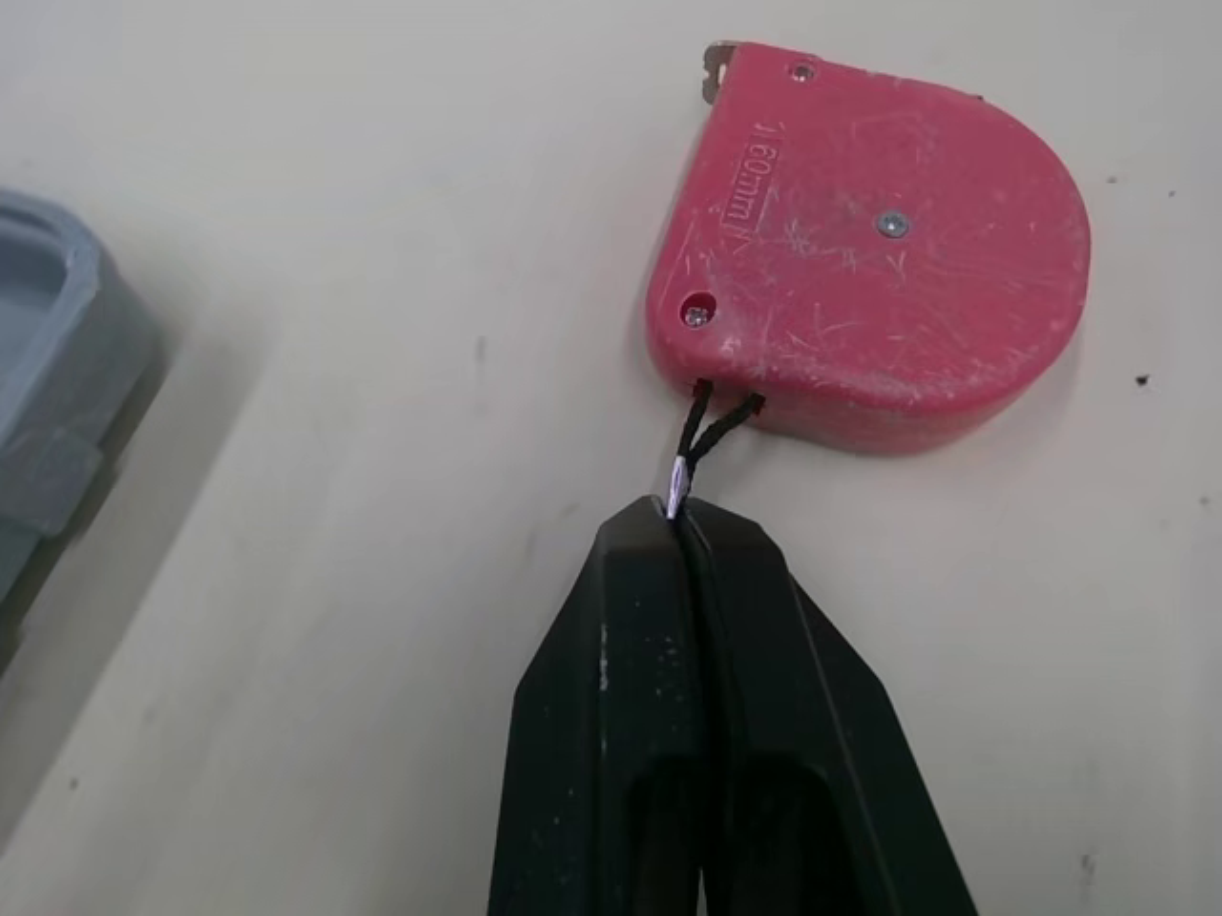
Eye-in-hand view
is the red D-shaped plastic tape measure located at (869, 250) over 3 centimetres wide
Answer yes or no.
Yes
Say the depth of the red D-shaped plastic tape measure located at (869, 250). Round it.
10 centimetres
